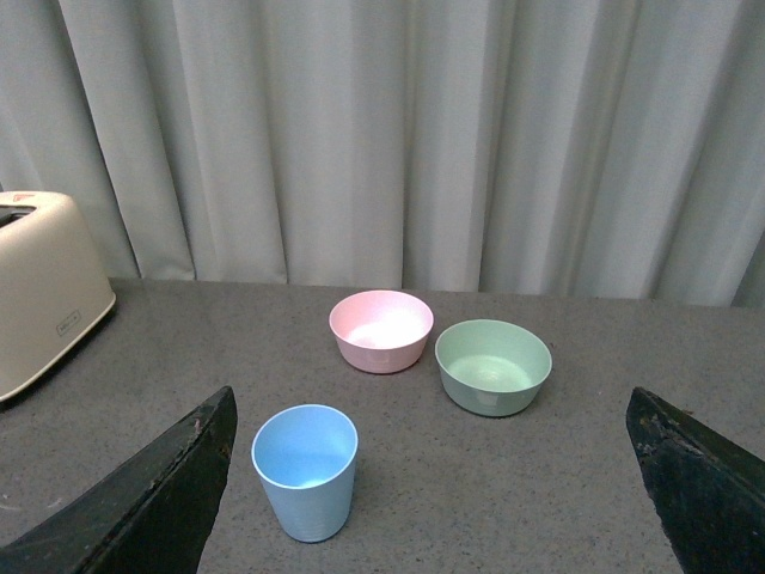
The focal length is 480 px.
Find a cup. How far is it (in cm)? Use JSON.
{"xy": [306, 445], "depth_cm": 39.3}
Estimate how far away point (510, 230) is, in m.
0.68
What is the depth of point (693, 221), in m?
0.66
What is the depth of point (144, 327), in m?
0.61
